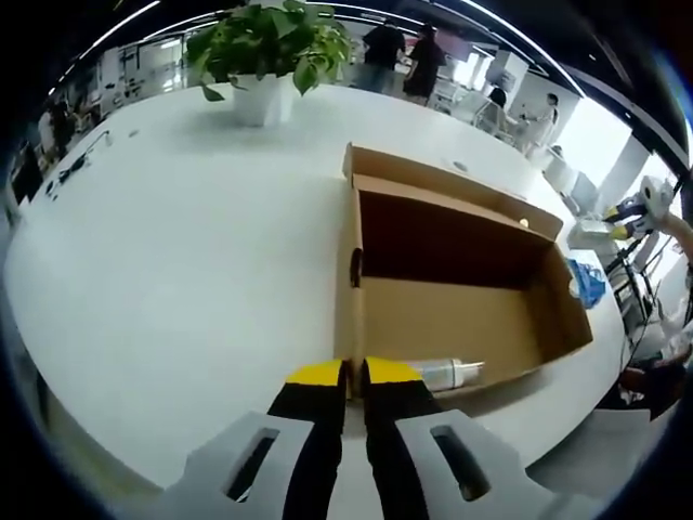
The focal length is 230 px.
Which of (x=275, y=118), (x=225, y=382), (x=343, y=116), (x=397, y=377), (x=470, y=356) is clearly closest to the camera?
(x=397, y=377)

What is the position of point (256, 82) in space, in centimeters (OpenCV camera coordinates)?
(-18.8, -33.4, 31.1)

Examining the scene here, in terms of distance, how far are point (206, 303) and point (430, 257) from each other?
0.780 feet

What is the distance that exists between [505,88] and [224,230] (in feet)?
13.694

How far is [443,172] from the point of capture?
325mm

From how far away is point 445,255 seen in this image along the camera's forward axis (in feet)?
0.785

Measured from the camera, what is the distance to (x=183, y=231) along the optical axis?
8.80 inches

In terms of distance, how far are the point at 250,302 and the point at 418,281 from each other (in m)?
0.179

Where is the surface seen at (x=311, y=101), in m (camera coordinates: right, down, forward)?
(-0.133, -0.480, 0.574)

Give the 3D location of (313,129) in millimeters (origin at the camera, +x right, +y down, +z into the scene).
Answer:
(-90, -281, 439)

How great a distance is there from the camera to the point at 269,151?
0.355 meters

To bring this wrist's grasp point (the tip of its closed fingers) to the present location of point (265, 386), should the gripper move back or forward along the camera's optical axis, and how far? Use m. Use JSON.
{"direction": "forward", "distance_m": 0.033}

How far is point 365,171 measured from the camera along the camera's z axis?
0.318 m

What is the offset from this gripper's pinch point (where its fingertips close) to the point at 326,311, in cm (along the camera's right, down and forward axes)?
(-2.4, 0.0, 8.6)

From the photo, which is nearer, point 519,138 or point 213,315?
point 213,315

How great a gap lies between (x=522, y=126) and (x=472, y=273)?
4.039 meters

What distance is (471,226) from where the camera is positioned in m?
0.207

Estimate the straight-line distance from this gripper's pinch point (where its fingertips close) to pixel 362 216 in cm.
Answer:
11.2

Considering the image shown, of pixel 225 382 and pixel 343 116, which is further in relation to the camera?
pixel 343 116

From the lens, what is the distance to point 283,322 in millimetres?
194

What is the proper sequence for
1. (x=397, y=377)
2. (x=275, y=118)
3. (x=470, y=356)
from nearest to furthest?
(x=397, y=377) → (x=470, y=356) → (x=275, y=118)

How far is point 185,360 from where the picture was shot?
14.7cm

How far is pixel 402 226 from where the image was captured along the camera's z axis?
205mm

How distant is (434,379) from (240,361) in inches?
6.40

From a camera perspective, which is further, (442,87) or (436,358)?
(442,87)

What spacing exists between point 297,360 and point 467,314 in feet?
0.623

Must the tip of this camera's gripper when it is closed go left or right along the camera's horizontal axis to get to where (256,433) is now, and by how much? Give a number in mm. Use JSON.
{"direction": "left", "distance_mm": 27}
